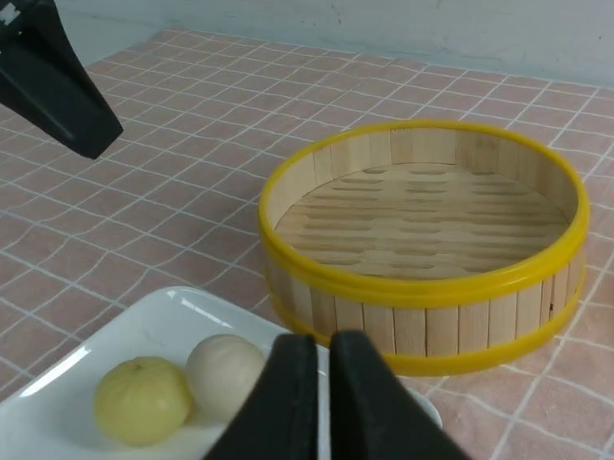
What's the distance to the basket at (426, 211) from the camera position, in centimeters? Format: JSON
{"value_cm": 55.5}
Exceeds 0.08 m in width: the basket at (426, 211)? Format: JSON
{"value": true}
